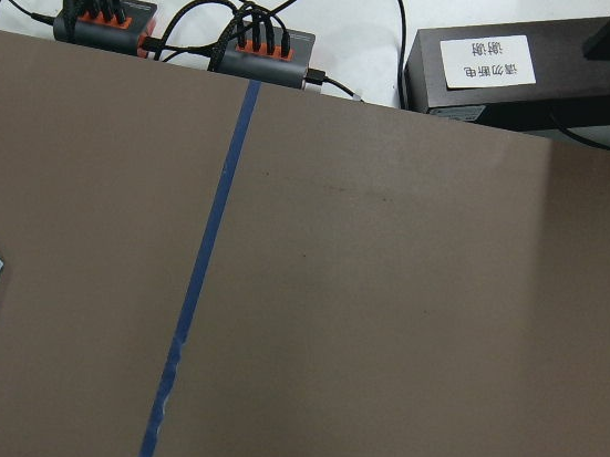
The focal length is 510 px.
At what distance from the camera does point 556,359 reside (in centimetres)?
38.0

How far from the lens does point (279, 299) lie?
38.9cm

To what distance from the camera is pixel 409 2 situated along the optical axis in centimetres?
57.1

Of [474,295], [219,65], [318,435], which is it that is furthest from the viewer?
[219,65]

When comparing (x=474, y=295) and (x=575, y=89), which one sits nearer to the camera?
(x=474, y=295)

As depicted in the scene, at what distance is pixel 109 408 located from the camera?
0.369m

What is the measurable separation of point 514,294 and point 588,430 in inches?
4.20

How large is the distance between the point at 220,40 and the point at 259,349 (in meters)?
0.286

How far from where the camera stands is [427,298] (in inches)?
15.35

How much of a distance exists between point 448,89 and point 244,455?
35.2 centimetres

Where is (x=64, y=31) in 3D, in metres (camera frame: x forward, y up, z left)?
(0.510, 0.198, 0.241)

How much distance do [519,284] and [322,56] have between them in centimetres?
31.3

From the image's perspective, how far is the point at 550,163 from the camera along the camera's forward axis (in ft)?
1.364

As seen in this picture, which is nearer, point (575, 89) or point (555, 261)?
point (555, 261)

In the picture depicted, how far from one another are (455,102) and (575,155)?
0.358 ft

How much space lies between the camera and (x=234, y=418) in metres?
0.367

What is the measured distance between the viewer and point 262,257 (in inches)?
15.62

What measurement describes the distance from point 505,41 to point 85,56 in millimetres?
377

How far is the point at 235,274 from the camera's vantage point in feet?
1.291

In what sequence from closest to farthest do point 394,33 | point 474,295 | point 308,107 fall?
point 474,295
point 308,107
point 394,33

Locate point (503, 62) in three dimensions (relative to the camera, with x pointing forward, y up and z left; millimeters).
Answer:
(475, 151, -180)

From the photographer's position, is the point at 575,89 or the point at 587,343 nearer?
the point at 587,343

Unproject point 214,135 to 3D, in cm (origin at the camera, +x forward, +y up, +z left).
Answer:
(42.2, 7.7, 7.5)
